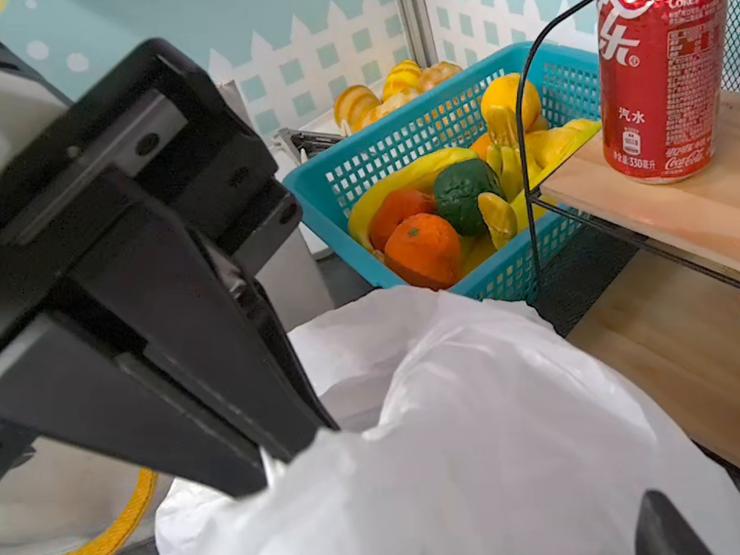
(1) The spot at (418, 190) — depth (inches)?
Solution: ~22.4 inches.
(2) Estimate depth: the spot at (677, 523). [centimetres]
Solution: ~7.9 centimetres.
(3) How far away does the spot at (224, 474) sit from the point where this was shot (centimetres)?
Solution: ~12.5 centimetres.
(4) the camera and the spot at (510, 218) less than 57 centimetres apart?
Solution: Yep.
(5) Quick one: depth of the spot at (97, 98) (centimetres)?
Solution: ~13.1 centimetres.
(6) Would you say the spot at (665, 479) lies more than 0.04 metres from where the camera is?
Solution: Yep.
